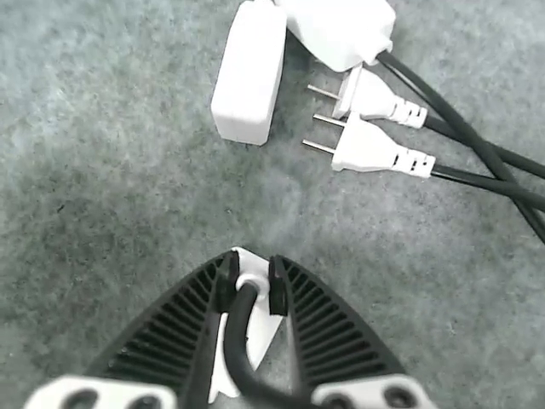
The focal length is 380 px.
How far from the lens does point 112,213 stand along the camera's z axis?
0.531 feet

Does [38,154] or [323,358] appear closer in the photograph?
[323,358]

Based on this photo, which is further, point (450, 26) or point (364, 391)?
point (450, 26)

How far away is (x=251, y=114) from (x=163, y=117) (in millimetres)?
51

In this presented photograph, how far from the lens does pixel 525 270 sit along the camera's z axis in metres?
0.163

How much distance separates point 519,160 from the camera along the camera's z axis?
0.534 ft

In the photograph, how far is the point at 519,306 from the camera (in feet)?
0.527

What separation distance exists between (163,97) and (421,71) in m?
0.116

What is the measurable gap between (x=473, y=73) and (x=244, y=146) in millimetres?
108

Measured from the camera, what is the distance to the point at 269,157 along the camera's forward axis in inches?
6.53

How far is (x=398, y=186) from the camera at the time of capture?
16.6 centimetres

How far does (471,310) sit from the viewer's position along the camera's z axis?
16.0 cm

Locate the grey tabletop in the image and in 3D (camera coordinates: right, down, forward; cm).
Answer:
(102, 169), at (-7.6, -1.5, 16.4)

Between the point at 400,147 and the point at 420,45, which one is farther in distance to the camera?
the point at 420,45

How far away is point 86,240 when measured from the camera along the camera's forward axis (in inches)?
6.31

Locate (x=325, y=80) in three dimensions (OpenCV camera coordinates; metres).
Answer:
(0.020, -0.055, 0.171)

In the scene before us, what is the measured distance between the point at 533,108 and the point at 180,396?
183 mm

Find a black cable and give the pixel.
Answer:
(442, 102)

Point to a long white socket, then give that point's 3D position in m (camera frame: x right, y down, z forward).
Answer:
(249, 73), at (-0.011, -0.048, 0.139)

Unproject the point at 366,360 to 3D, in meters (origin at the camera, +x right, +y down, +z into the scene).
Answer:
(0.019, 0.035, 0.087)
